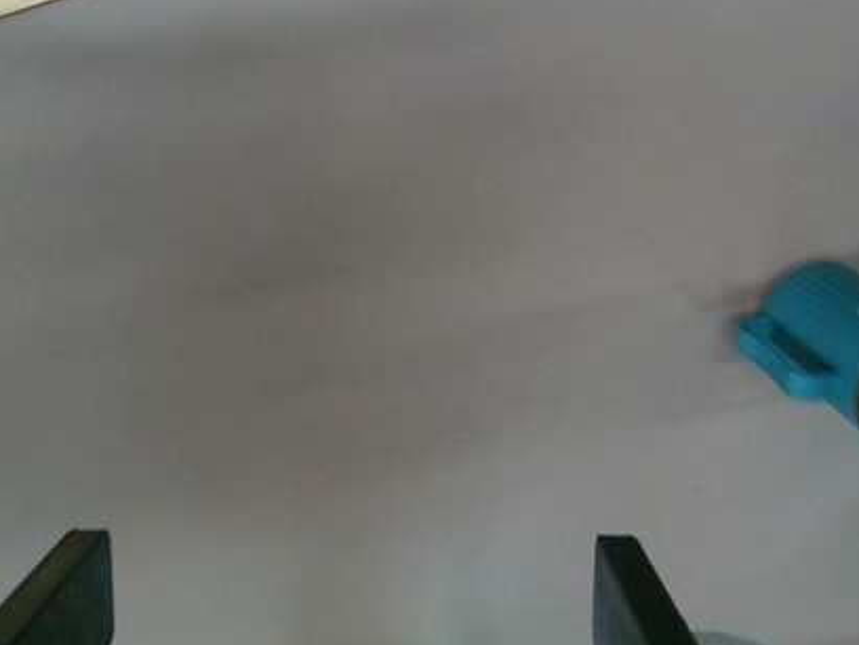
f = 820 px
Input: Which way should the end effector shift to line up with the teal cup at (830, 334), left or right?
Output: right
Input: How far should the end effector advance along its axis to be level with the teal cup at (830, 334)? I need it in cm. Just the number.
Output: 31.2
